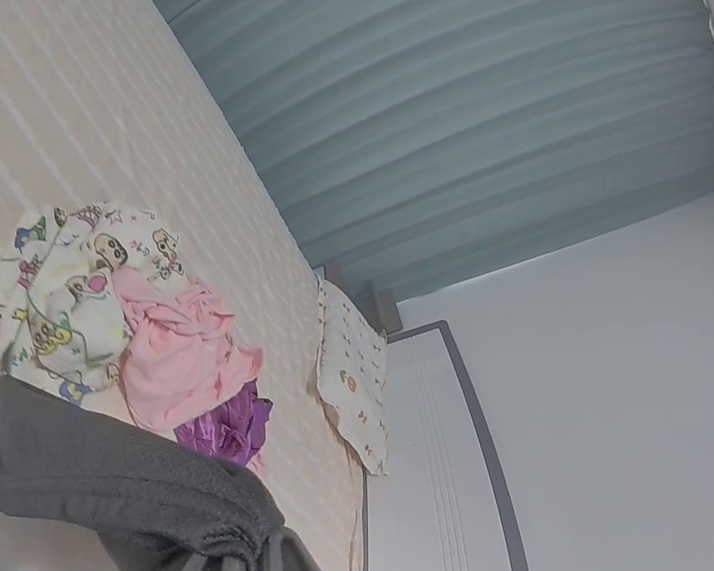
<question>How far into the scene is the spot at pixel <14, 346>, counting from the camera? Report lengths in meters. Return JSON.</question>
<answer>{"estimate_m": 0.205}</answer>
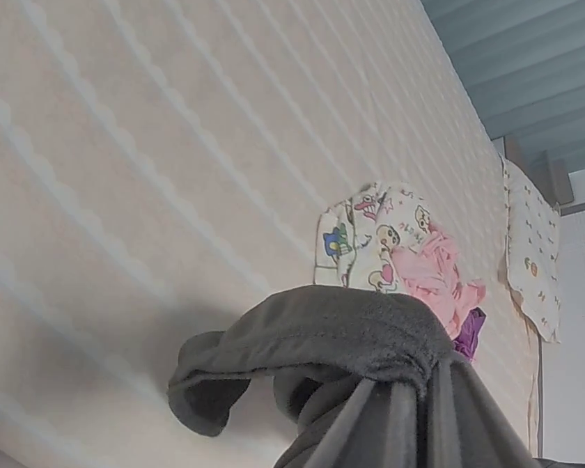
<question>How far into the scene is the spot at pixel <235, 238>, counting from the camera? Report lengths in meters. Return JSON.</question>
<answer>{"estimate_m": 0.409}</answer>
